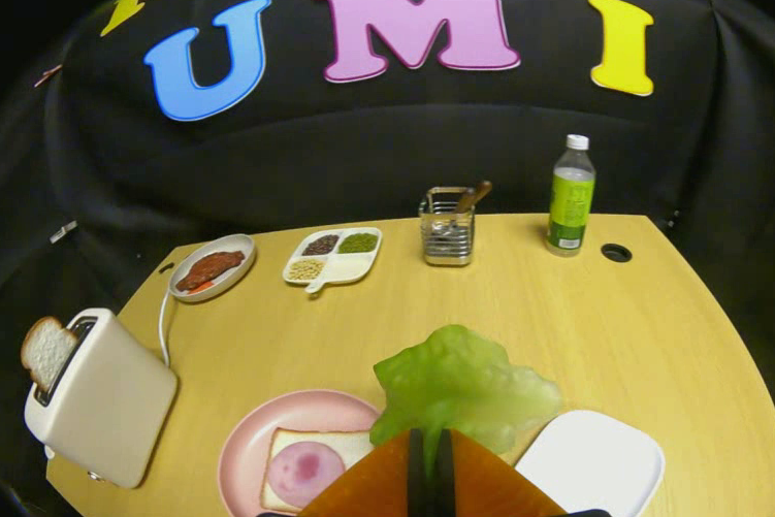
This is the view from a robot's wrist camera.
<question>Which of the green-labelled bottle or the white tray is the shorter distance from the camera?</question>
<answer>The nearer to the camera, of the green-labelled bottle and the white tray, is the white tray.</answer>
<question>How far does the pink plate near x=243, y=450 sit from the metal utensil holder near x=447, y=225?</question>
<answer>distance from the metal utensil holder to the pink plate is roughly 16.5 in</answer>
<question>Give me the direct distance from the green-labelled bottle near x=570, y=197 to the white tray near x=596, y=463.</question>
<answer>The green-labelled bottle and the white tray sit about 15.4 in from each other.</answer>
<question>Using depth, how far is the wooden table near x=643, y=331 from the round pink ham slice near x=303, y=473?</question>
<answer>The wooden table and the round pink ham slice sit about 16.6 in from each other.</answer>
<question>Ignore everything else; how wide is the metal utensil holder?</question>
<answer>Width-wise, the metal utensil holder comes in at 3.0 in.</answer>
